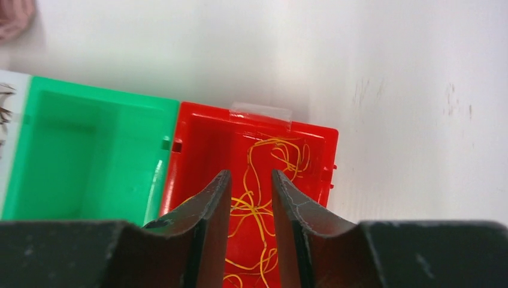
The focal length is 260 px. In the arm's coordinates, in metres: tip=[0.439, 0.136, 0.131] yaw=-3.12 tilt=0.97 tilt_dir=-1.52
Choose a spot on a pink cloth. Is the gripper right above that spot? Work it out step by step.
Pink cloth: at (13, 25)
Where the gripper would land: (256, 170)
Offset right in the picture ≈ -0.255 m
Offset up in the picture ≈ 0.153 m
Picture right, in the arm's axes = (cos(yaw), sin(yaw)) = (cos(-3.12), sin(-3.12)) = (-1.000, -0.022)
Picture up, in the arm's axes = (-sin(yaw), cos(yaw)) = (0.022, -1.000)
Move = offset right × picture right + offset up × picture up = -0.255 × (-1.000, -0.022) + 0.153 × (0.022, -1.000) = (0.258, -0.147) m
Target = tip + move = (0.439, 0.136) + (0.258, -0.147) = (0.697, -0.011) m
Length of the move = √(0.258² + (-0.147)²) = 0.297 m
Lined up (within 0.02 m)? 0.297 ≥ 0.02, so no
